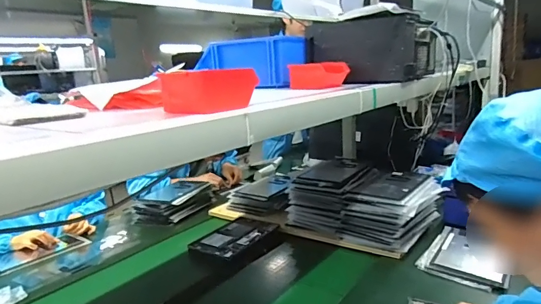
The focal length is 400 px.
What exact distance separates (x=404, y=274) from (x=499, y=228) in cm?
57.4

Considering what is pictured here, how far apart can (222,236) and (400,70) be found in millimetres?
737

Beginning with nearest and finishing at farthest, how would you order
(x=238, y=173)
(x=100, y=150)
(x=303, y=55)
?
1. (x=100, y=150)
2. (x=303, y=55)
3. (x=238, y=173)

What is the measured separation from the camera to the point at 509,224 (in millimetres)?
518

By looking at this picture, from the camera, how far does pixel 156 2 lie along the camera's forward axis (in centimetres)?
122.9

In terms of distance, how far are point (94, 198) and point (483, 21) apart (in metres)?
2.23

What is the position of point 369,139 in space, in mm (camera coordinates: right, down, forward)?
(420, -53, 1697)

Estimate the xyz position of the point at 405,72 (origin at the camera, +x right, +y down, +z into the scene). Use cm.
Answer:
(39.7, -23.5, 116.9)

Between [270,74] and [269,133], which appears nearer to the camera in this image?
[269,133]

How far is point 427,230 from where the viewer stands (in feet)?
4.08

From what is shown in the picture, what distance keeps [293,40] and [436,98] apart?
0.57 meters

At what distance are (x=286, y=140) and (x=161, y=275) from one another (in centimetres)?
155.0

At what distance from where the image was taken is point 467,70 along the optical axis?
1.82 m

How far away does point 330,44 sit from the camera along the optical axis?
123.4 cm

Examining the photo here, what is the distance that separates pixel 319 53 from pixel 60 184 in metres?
1.02

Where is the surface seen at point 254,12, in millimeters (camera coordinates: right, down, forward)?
(-73, -620, 1766)

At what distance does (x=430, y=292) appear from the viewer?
39.34 inches

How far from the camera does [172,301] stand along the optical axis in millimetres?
936

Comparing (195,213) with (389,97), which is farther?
(195,213)

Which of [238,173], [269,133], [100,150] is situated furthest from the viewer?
[238,173]

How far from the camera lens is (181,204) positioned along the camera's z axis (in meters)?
1.48

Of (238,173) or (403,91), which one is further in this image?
(238,173)

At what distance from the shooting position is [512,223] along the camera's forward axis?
1.683 ft
